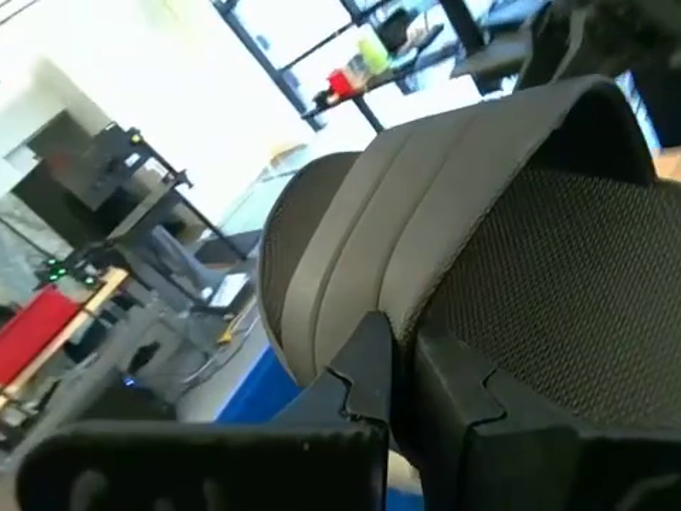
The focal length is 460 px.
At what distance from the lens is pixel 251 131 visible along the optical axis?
5664mm

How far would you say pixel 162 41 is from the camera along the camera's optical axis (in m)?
4.848

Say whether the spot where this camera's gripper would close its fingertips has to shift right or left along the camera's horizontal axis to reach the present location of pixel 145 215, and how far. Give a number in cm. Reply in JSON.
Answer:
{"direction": "left", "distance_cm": 132.1}

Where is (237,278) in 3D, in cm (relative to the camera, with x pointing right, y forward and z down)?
(-78.0, 349.7, 17.9)

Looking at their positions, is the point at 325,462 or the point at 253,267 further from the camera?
the point at 253,267

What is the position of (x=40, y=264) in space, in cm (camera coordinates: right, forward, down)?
(-201.0, 307.2, 6.2)

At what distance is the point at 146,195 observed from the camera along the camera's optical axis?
3.108 m

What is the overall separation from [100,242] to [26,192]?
1.947 ft

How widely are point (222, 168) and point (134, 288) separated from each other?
274.7 centimetres

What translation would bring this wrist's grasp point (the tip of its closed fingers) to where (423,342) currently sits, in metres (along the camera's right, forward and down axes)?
(0.004, -0.022, -0.003)

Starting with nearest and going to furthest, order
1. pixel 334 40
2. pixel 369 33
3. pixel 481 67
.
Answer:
pixel 481 67 < pixel 369 33 < pixel 334 40

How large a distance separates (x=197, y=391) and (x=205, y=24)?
4.150m

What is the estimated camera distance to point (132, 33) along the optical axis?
15.293 feet

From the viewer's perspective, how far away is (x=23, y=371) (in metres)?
2.416

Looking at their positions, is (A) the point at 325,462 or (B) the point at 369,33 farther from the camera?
(B) the point at 369,33

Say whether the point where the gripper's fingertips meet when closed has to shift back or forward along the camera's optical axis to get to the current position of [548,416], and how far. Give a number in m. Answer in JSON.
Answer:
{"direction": "back", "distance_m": 0.049}

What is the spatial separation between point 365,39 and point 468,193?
2.424 m

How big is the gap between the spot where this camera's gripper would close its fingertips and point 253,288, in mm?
3342

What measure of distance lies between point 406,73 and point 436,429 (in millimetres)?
2257

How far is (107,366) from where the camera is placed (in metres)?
2.707

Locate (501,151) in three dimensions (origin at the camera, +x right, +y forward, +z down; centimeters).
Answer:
(3.8, 10.8, -2.5)

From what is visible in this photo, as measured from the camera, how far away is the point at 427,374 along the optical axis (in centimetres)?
7.4

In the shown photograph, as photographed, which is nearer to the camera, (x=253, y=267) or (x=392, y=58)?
(x=392, y=58)

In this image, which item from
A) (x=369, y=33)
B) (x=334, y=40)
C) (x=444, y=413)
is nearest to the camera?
(x=444, y=413)

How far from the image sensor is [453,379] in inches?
2.82

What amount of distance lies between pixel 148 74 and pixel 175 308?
2.843 metres

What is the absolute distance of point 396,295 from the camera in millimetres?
103
